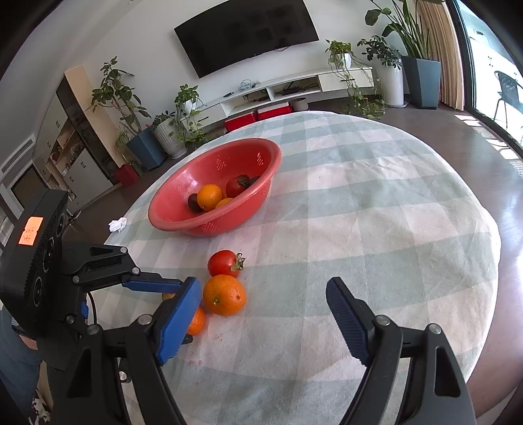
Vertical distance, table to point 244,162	2.5 centimetres.
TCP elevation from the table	4.7 centimetres.
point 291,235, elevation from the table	0.0 centimetres.
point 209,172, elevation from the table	2.8 centimetres.
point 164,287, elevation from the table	4.2 centimetres.
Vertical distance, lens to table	15.9 centimetres.
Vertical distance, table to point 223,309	1.9 centimetres.
